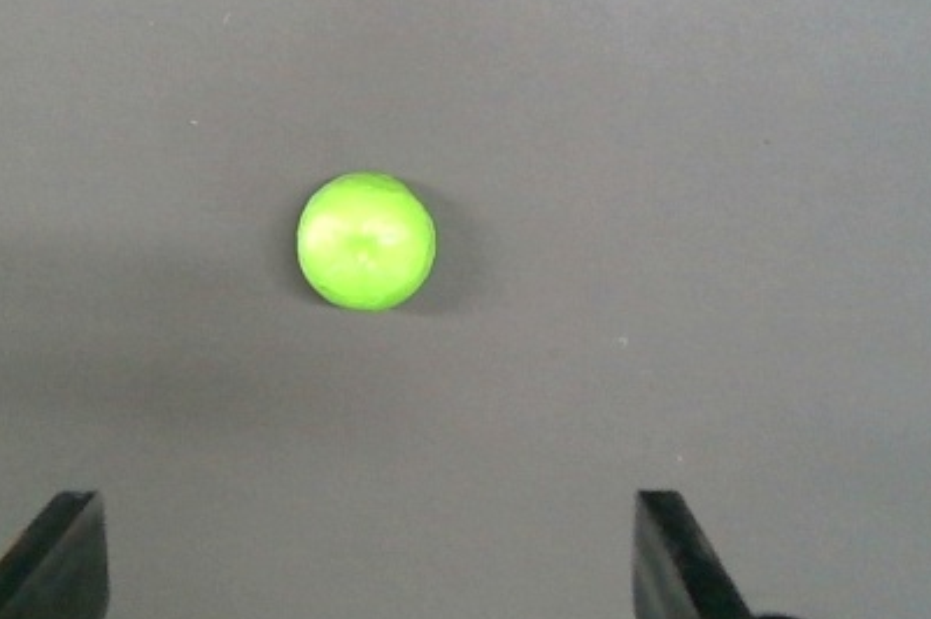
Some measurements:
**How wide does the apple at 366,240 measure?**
7.5 cm

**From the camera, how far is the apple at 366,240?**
47.1 cm

